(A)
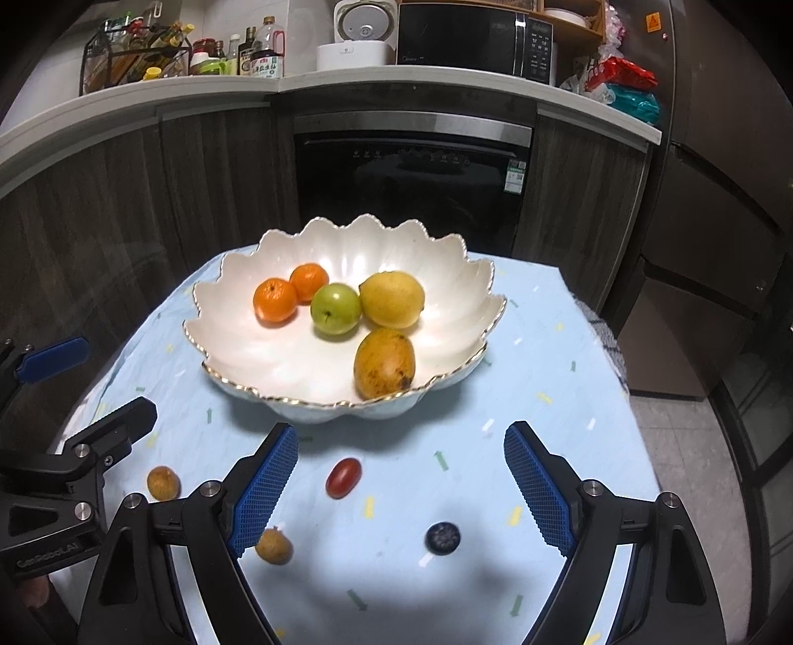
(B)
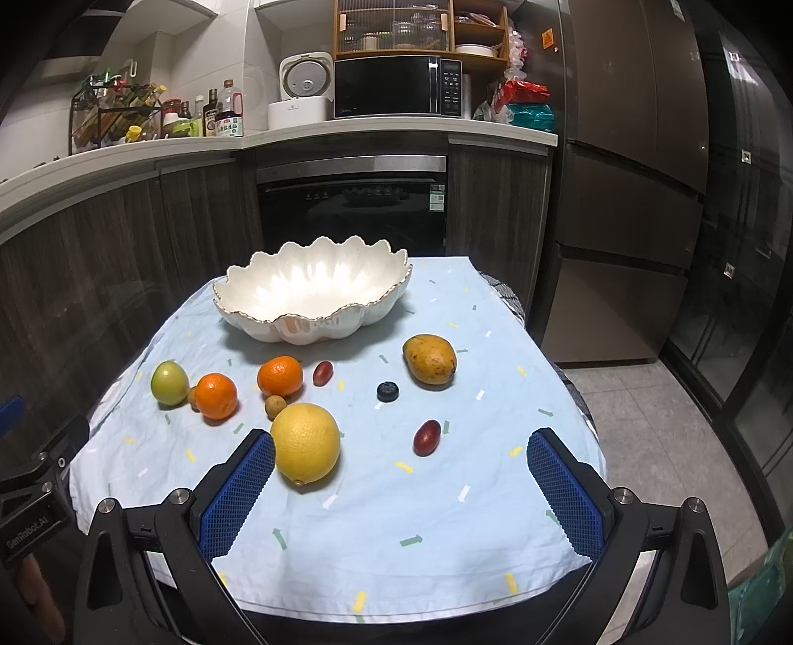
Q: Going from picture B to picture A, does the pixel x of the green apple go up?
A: Yes
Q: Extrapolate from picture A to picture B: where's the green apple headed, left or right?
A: Left
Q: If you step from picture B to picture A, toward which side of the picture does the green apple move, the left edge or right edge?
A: Right edge
